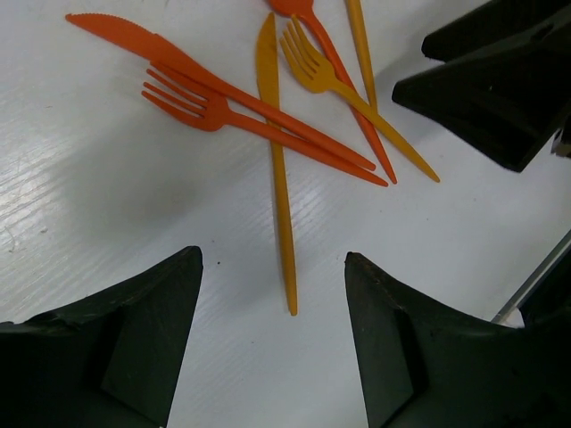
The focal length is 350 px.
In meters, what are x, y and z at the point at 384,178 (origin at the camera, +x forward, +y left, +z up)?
(0.260, -0.073, 0.028)

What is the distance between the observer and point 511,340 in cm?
4.2

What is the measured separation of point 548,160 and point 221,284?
0.35 meters

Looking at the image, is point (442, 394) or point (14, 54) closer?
point (442, 394)

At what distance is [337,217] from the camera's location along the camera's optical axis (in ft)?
0.81

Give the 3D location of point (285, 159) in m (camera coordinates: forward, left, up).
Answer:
(0.220, 0.000, 0.036)

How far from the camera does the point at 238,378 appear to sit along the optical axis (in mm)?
233

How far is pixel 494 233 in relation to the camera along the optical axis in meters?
0.34

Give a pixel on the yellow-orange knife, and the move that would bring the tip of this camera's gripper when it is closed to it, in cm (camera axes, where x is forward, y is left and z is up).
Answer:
[278,178], offset (6.8, -0.2, 4.0)

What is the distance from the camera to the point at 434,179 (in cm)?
28.3

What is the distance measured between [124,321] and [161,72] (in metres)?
0.14

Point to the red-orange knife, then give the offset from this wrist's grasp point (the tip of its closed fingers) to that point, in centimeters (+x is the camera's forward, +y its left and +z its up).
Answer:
[224,89], offset (4.1, 2.7, 8.6)

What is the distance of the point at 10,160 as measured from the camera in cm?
15.7

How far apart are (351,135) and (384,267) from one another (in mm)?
108

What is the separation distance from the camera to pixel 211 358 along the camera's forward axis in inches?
8.71

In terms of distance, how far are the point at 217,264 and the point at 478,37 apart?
0.21m

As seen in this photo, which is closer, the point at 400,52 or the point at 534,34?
the point at 534,34

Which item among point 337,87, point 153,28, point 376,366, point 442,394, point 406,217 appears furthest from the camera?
point 406,217

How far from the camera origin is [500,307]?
0.36 metres
